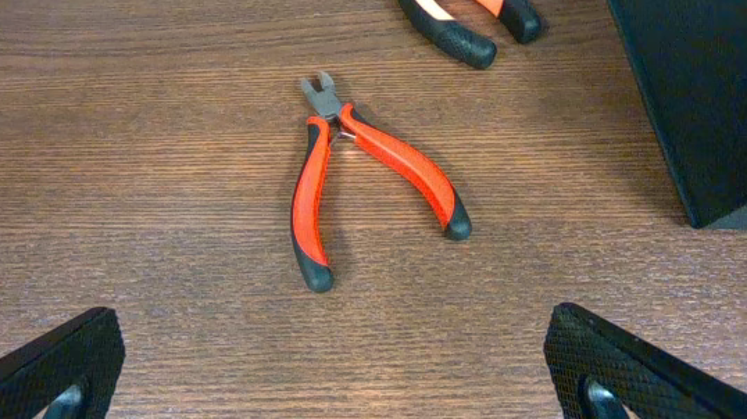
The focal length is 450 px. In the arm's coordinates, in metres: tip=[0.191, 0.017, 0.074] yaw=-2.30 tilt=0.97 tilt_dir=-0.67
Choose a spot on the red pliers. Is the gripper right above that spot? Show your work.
Red pliers: pixel (396, 154)
Where the gripper would land: (351, 370)
Offset right in the image ~ 0.021 m
Offset up in the image ~ 0.088 m
Image right, in the arm's axes = (cos(yaw), sin(yaw)) = (cos(-2.30), sin(-2.30)) = (-0.666, -0.746)
Image up, in the arm's axes = (-sin(yaw), cos(yaw)) = (0.746, -0.666)
Move = offset right * image right + offset up * image up = 0.021 * (-0.666, -0.746) + 0.088 * (0.746, -0.666) = (0.052, -0.074) m
Goal = tip + move = (0.191, 0.017) + (0.052, -0.074) = (0.243, -0.057) m
Length of the move = sqrt(0.052**2 + (-0.074)**2) = 0.090 m
Lined up (within 0.02 m)? 0.090 >= 0.02, so no
